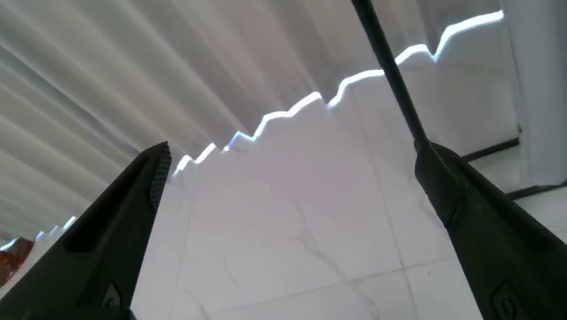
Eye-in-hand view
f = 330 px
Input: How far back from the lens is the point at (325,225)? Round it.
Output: 1.00 m
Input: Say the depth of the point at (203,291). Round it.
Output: 1.10 m
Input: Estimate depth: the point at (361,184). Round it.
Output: 1.02 m
